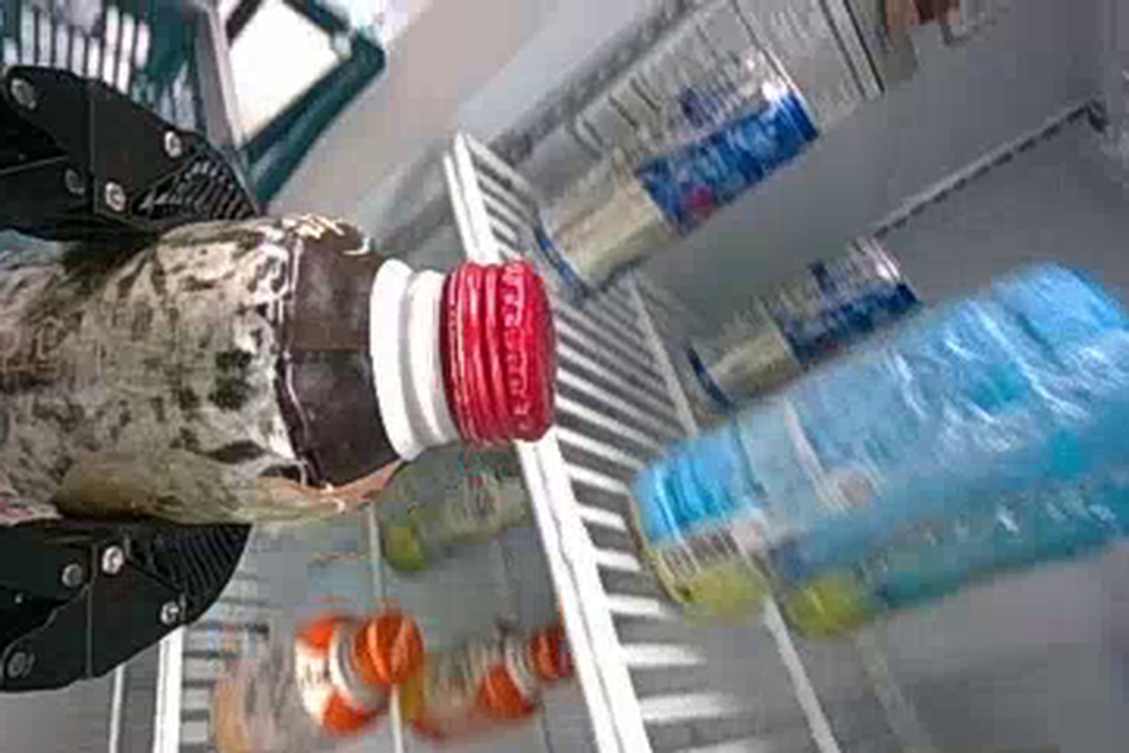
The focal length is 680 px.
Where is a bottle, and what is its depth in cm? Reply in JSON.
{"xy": [205, 378], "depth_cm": 12.6}
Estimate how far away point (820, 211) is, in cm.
48.0
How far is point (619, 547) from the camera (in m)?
0.258
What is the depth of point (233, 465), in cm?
13.0
